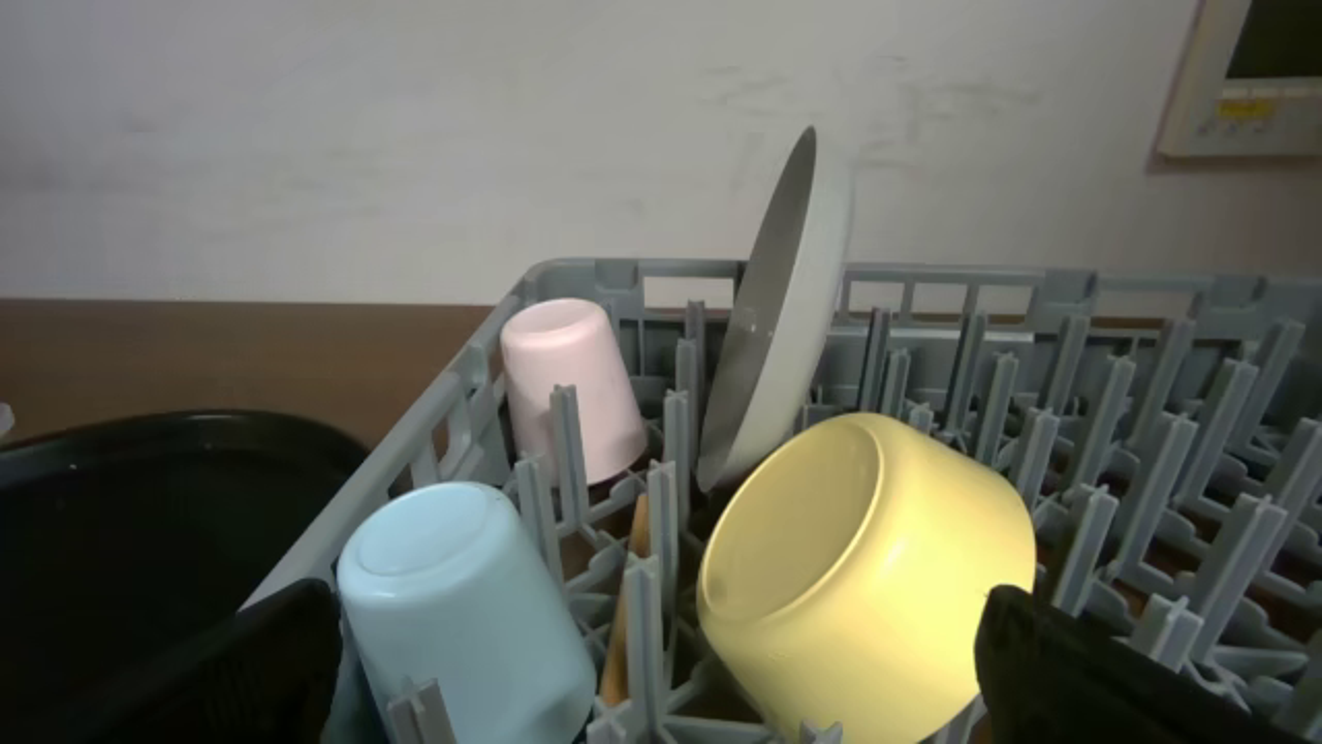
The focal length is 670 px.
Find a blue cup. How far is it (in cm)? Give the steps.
Location: (465, 608)
Edge pixels: (365, 663), (561, 591)
Apparent size = sqrt((561 - 365)**2 + (663 - 591)**2) = 209 px
Physical size ~ 6.2 cm
Distance from the camera = focal length * physical size / apparent size = 670 * 6.2 / 209 = 19.9 cm
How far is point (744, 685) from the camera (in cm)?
21.0
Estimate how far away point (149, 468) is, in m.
0.420
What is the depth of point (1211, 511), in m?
0.350
